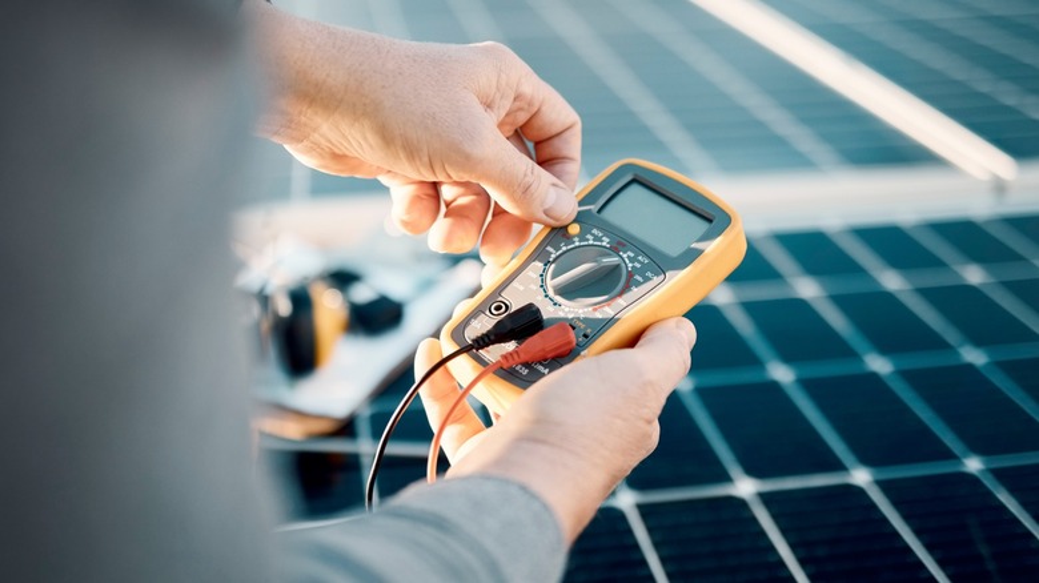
### What's farther from the viewpoint: the yellow digital multimeter or the point at <381, 325>?
[A] the point at <381, 325> [B] the yellow digital multimeter
[A]

### What's farther from the viewpoint: the red test lead or the point at <89, 449>?
[A] the red test lead [B] the point at <89, 449>
[A]

### What's farther from the viewpoint: the point at <132, 306> or the yellow rubber case?
[A] the yellow rubber case [B] the point at <132, 306>
[A]

### Work out how far the rotary selector dial is from the camera's viewpoint.
[A] 105.5cm [B] 65.8cm
[B]

### Please tell me the depth of the point at <357, 415> as seen from the camera.
[A] 74.0cm [B] 18.6cm [C] 29.4cm [D] 46.7cm
[A]

### What is the true 3D distance from the rotary selector dial seen at <586, 276> to the red test lead seen at <517, 356>?
[A] 13.9cm [B] 3.1cm [C] 6.5cm
[C]

